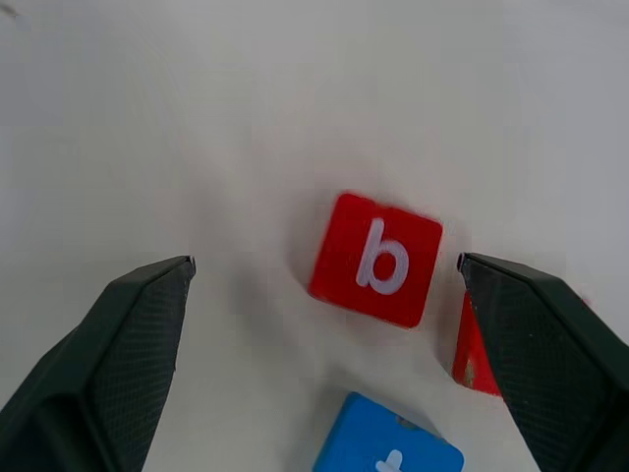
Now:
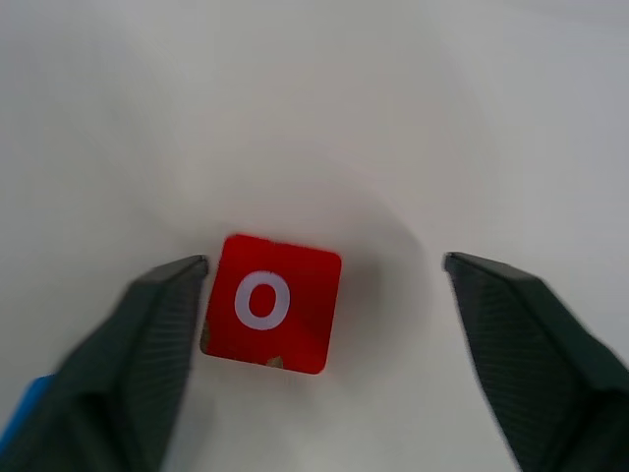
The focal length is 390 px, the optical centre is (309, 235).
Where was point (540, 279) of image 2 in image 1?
on the gripper
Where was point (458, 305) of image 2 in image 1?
on the gripper
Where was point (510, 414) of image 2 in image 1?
on the gripper
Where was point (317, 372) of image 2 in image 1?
moved
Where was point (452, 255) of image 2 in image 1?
on the gripper
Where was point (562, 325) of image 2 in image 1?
on the gripper
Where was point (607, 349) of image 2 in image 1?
on the gripper
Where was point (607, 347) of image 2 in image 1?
on the gripper
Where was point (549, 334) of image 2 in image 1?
on the gripper
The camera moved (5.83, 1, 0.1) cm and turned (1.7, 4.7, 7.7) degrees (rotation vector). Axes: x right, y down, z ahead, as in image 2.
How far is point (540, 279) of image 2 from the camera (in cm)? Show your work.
Match in image 1: it moves with the camera, so can't triangulate
Estimated depth ≈ 7.6 cm
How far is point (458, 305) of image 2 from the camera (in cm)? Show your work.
Match in image 1: it moves with the camera, so can't triangulate
Estimated depth ≈ 9.7 cm
